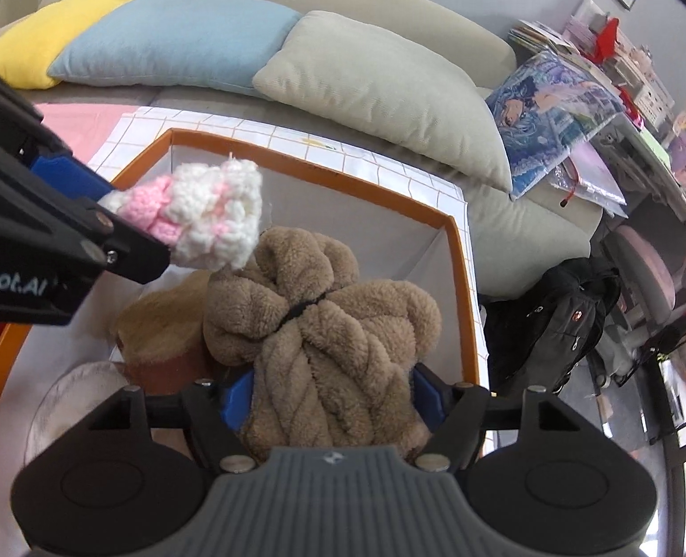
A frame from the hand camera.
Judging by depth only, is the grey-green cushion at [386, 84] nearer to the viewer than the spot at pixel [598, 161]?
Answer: yes
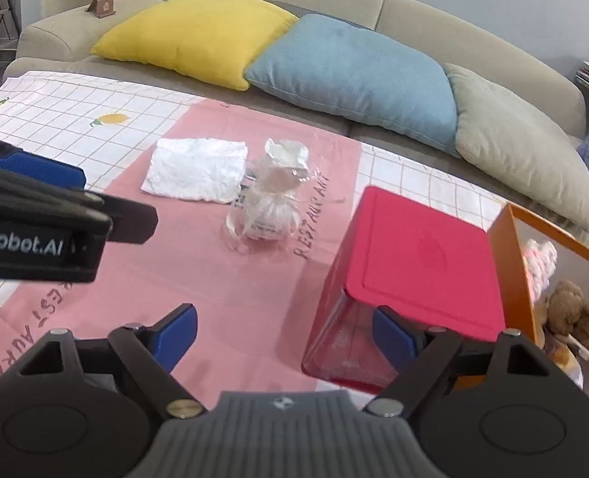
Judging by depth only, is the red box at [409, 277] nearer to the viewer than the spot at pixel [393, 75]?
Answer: yes
